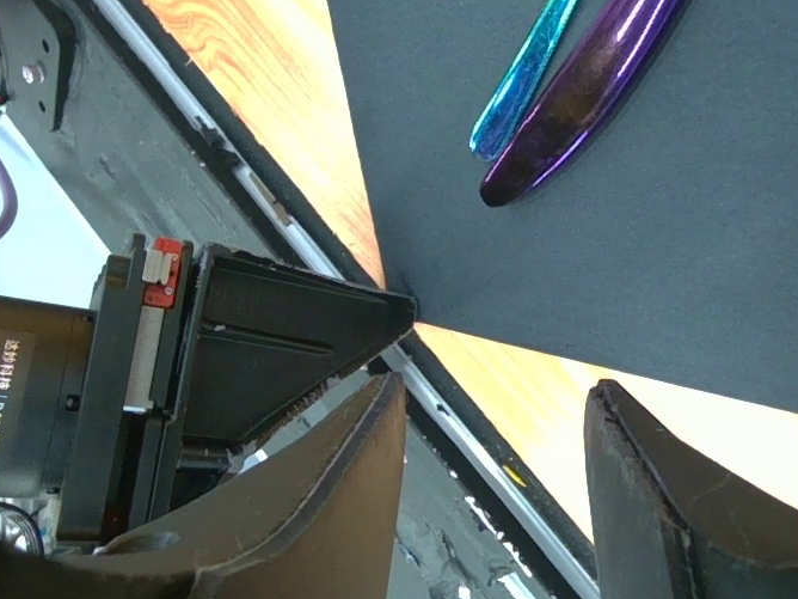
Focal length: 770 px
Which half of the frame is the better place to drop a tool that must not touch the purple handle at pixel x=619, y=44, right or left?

Left

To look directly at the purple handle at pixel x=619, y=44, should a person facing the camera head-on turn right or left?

Left

